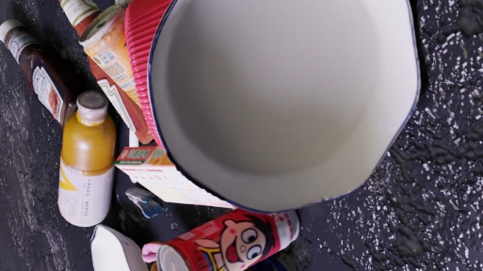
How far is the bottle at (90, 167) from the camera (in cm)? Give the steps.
Edges: (94, 90), (81, 227)
Physical size ≈ 16.9 cm
Size in pixels = √((94 - 81)² + (227 - 90)²) = 138 px
Focal length ≈ 860 px
Distance = focal length × physical size / size in pixels = 860 × 16.9 / 138 = 105.3 cm
